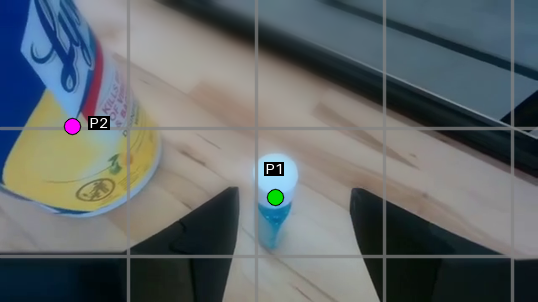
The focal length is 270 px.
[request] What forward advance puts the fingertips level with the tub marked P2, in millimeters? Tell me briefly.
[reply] About 47 millimetres, forward only.
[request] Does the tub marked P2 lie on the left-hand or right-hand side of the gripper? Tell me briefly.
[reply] Easy: left.
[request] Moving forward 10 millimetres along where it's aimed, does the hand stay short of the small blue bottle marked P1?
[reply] yes
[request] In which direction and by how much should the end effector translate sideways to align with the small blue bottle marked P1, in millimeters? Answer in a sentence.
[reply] My estimate is 8 millimetres left.
